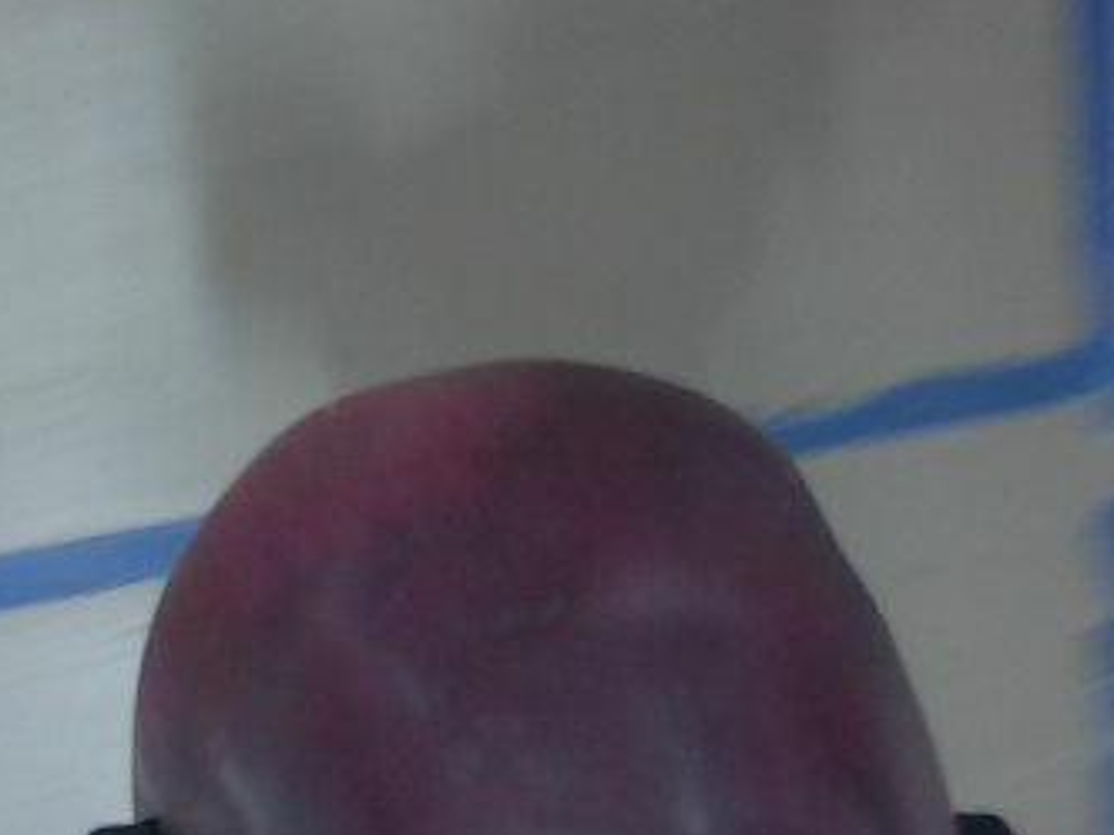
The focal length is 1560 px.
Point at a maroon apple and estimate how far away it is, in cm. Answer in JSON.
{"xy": [541, 779], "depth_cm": 12.8}
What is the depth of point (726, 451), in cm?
14.9
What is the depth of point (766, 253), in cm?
25.9
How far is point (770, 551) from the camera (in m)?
0.141
